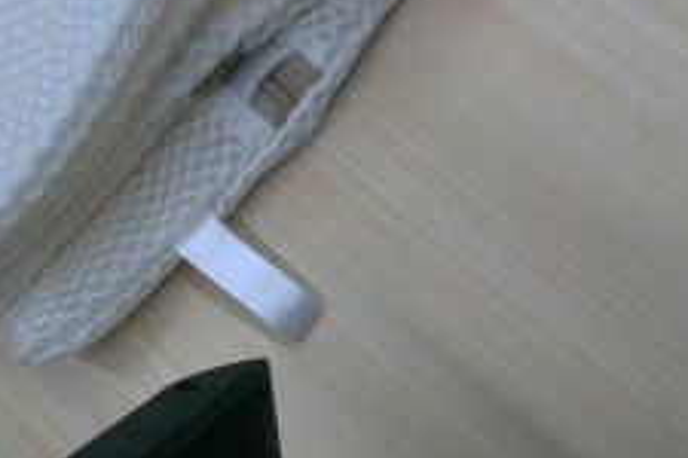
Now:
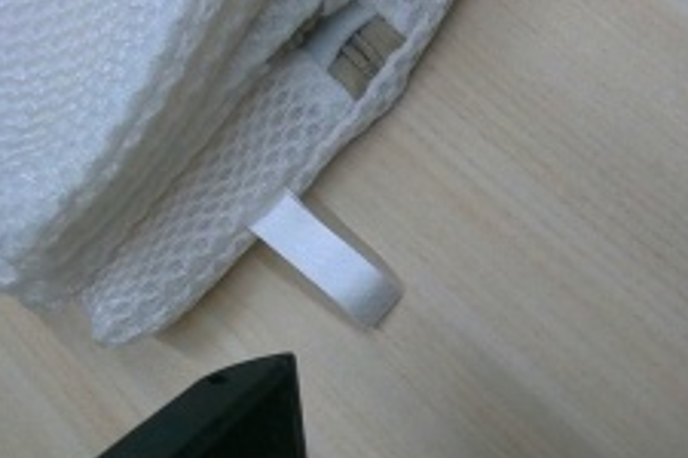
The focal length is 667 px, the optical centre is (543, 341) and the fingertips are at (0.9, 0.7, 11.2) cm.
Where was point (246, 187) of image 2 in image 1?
[170, 211]
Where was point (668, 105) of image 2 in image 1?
[565, 134]
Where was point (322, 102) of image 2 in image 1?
[244, 131]
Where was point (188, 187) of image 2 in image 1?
[113, 211]
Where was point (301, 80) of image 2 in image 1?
[223, 112]
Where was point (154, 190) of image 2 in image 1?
[78, 214]
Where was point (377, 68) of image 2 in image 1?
[296, 101]
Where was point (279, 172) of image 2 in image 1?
[203, 196]
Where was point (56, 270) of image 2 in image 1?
out of view
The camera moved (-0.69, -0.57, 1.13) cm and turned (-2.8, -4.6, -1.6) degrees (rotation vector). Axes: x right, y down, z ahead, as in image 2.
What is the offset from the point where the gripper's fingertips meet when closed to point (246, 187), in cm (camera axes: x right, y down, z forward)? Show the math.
Same point in image 1: (170, 211)
Lens distortion: small
Corrected for the turn = (170, 211) rotated by (2.8, 4.6, 1.6) degrees = (238, 173)
Shift in y = 173 - 187 = -14 px
Pixels from centre = 173 - 341 = -168 px
Depth = (focal length * move down - pixels from centre * move ahead) / shift = (667 * (-0.57) - (-168) * 1.13) / (-14) = (-380.19 - (-189.84)) / (-14) = -190.35 / (-14) = 13.6 cm
Right of the camera = (x - centre x) * depth / focal length = (246 - 543) * 13.6 / 667 = -6.1 cm
Down from the camera = (y - centre y) * depth / focal length = (187 - 341) * 13.6 / 667 = -3.1 cm
Offset = (right, down, depth) - fingertips = (-6.1, -3.1, 13.6) - (0.9, 0.7, 11.2) = (-7.0, -3.8, 2.4) cm
Is that point where the fingertips would close? no
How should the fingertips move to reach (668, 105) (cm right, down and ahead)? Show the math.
Same point in image 1: (565, 134)
Lens distortion: small
Corrected for the turn = (565, 134) rotated by (2.8, 4.6, 1.6) degrees = (626, 98)
Shift in x = 626 - 668 = -42 px
Pixels from centre = 626 - 543 = 83 px
Depth = (focal length * move right - pixels from centre * move ahead) / shift = (667 * (-0.69) - 83 * 1.13) / (-42) = (-460.23 - 93.79) / (-42) = -554.02 / (-42) = 13.2 cm
Right of the camera = (x - centre x) * depth / focal length = (668 - 543) * 13.2 / 667 = 2.5 cm
Down from the camera = (y - centre y) * depth / focal length = (105 - 341) * 13.2 / 667 = -4.7 cm
Offset = (right, down, depth) - fingertips = (2.5, -4.7, 13.2) - (0.9, 0.7, 11.2) = (1.6, -5.4, 2.0) cm
Is that point where the fingertips would close? no
